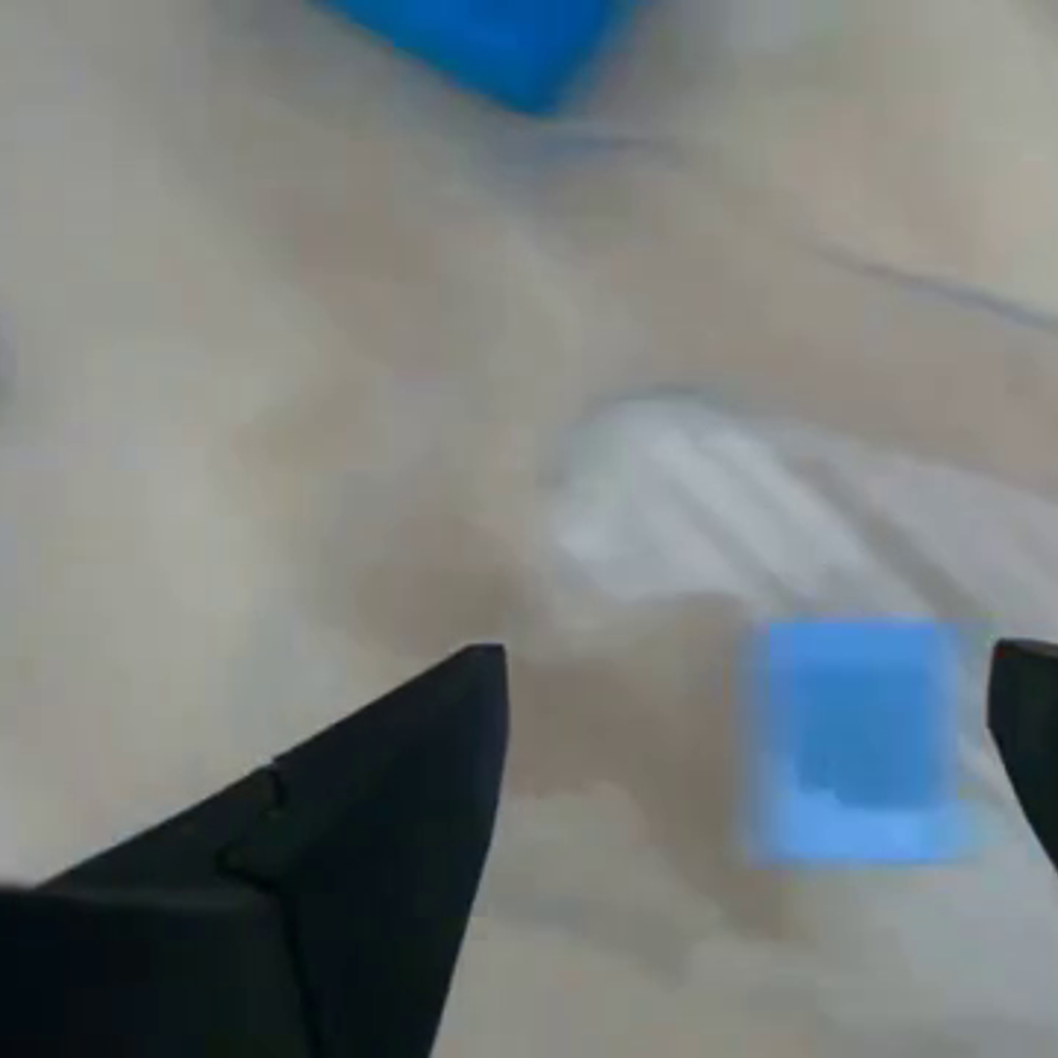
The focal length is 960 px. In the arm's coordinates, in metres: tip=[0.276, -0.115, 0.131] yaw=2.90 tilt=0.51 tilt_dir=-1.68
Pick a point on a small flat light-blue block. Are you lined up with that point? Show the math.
Small flat light-blue block: pixel (853, 745)
Going straight down, the gripper lands at: (751, 675)
Error right in the image ~ 0.024 m
Error up in the image ~ -0.017 m
Image right, in the arm's axes = (cos(yaw), sin(yaw)) = (cos(2.90), sin(2.90)) = (-0.971, 0.239)
Image up, in the arm's axes = (-sin(yaw), cos(yaw)) = (-0.239, -0.971)
Move = error right * image right + error up * image up = 0.024 * (-0.971, 0.239) + (-0.017) * (-0.239, -0.971) = (-0.019, 0.022) m
New position = tip + move = (0.276, -0.115) + (-0.019, 0.022) = (0.257, -0.093) m
Length of the move = sqrt((-0.019)**2 + 0.022**2) = 0.029 m
Lined up (within 0.02 m)? 0.029 >= 0.02, so no
